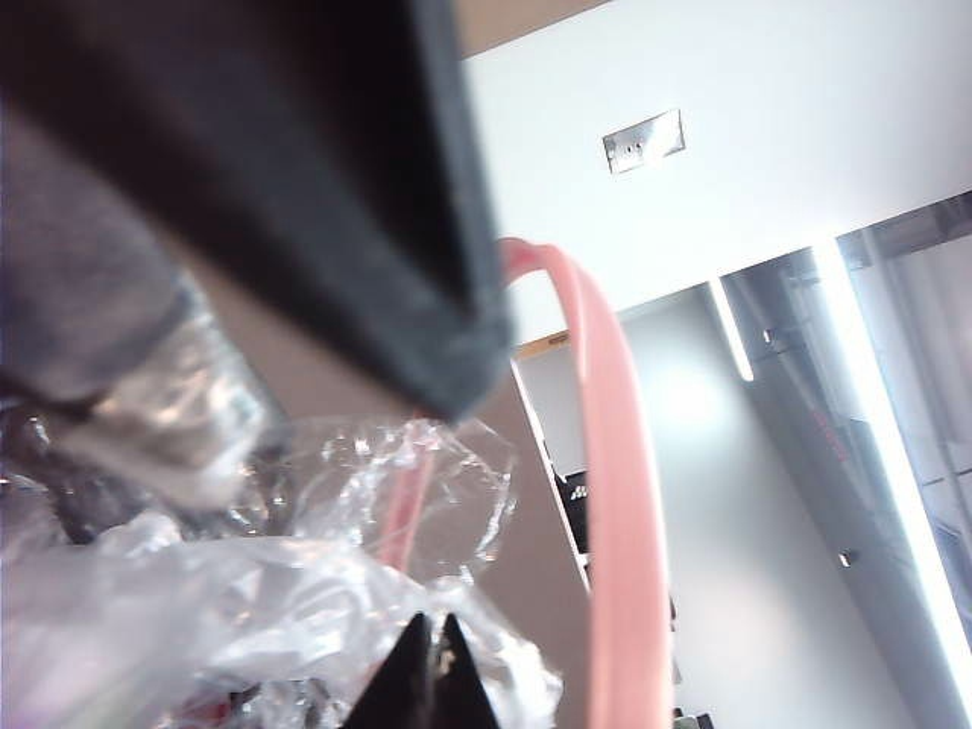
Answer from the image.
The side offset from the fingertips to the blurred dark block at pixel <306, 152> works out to 0.2 centimeters to the left.
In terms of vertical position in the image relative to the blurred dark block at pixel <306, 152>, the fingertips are further down.
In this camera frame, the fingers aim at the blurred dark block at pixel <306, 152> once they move up.
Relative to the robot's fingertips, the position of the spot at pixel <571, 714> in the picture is lower.
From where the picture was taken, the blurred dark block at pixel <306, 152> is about 4.1 centimeters away.
